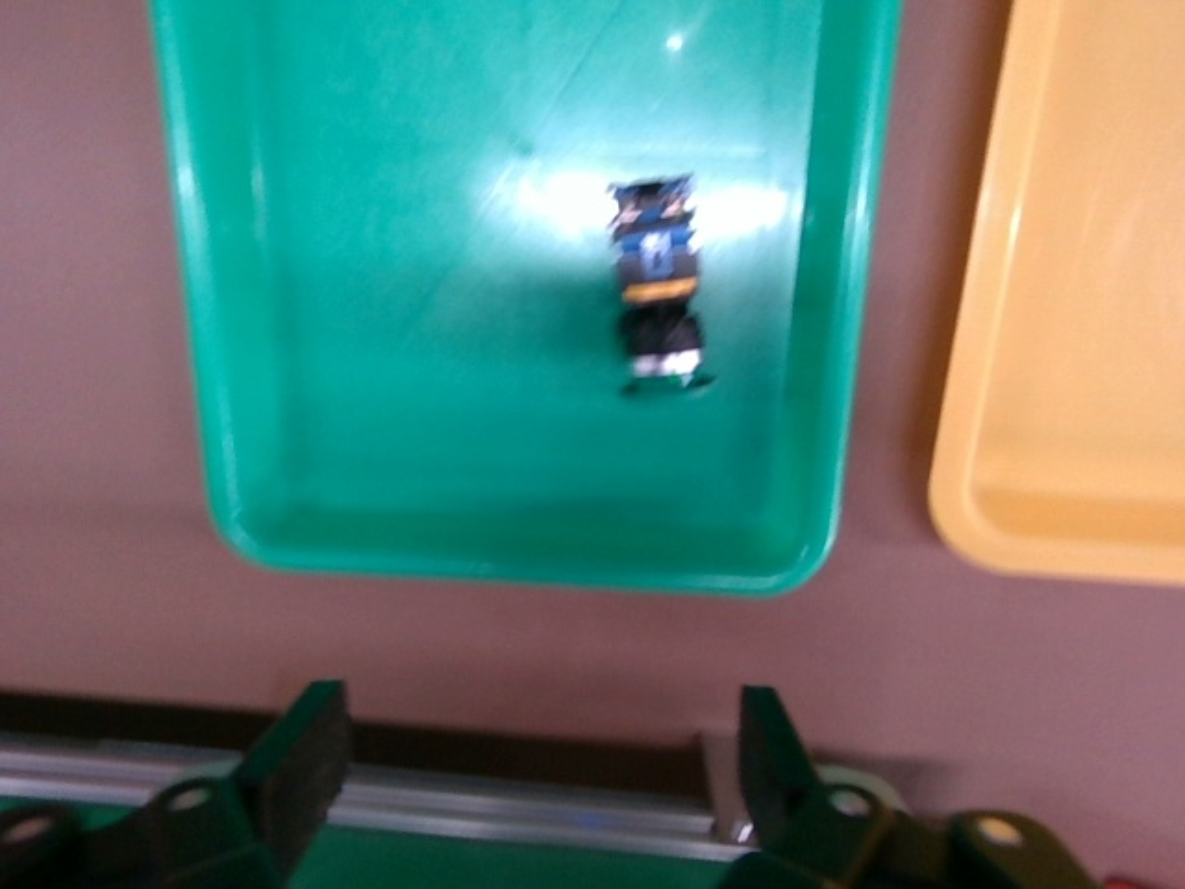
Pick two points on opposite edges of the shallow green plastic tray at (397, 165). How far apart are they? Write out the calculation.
Physical size ≈ 24.9 cm
Opposite edges: (187, 297), (861, 297)
Size in pixels = 861 - 187 = 674 px
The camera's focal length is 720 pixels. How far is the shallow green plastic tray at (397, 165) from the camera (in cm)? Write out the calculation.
Distance = focal length · physical size / size in pixels = 720 · 24.9 / 674 = 26.6 cm
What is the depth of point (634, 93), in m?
0.263
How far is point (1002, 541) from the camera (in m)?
0.274
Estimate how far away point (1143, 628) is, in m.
0.309
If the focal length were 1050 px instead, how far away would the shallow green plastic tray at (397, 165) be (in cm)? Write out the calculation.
Distance = focal length · physical size / size in pixels = 1050 · 24.9 / 674 = 38.8 cm
